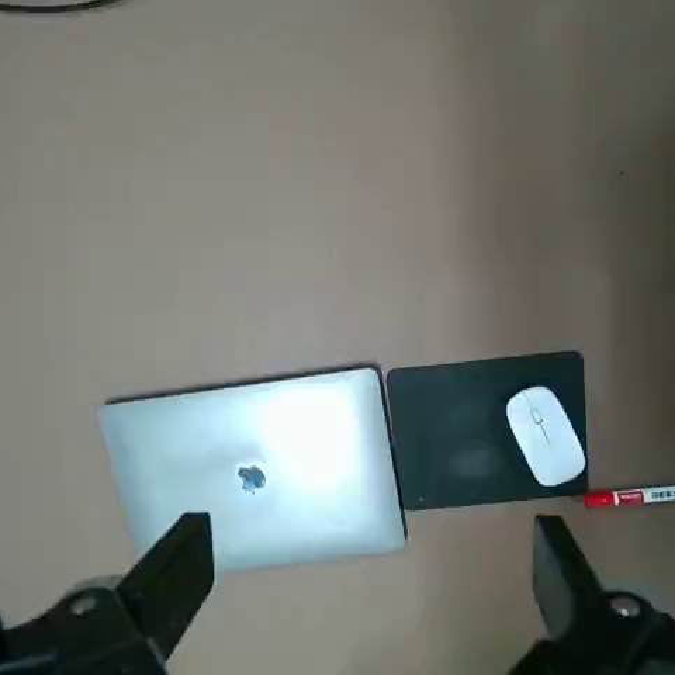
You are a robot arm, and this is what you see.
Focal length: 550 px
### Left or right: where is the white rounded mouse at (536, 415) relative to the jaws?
Right

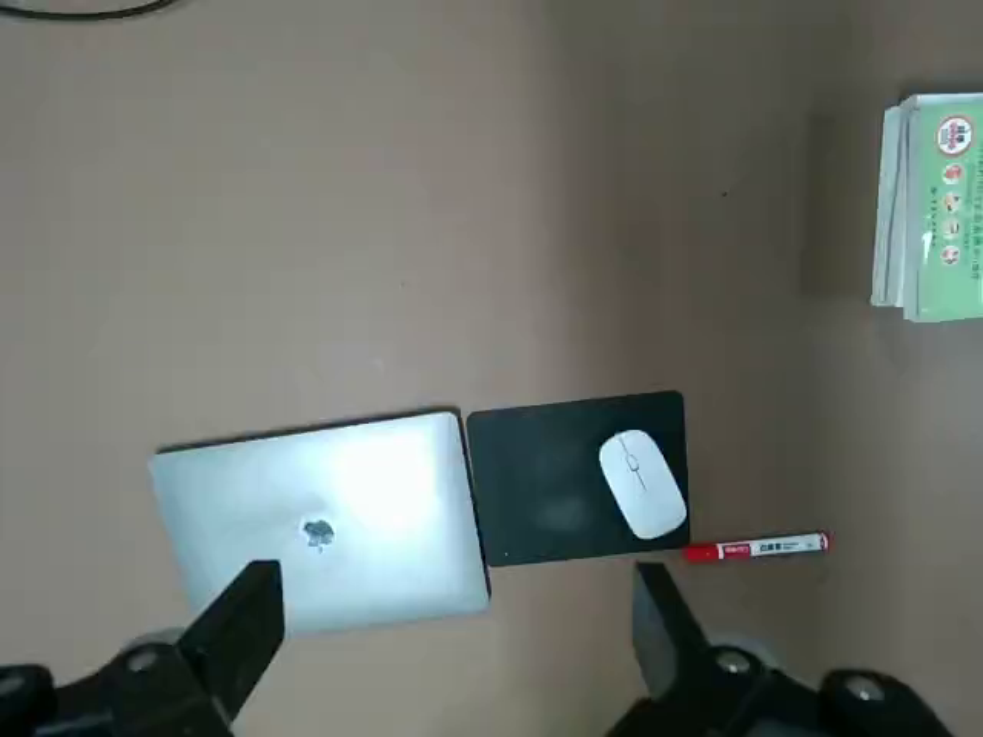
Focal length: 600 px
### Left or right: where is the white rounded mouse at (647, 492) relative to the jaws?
Right

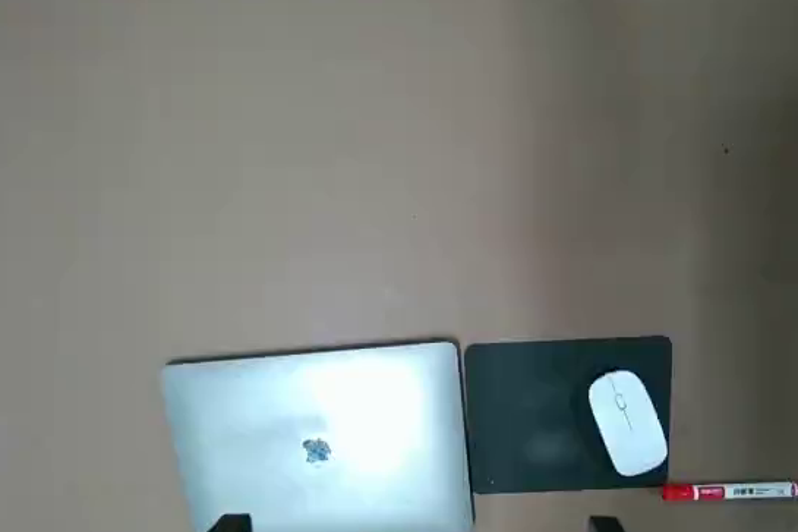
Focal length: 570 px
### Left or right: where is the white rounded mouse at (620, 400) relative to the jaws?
Right

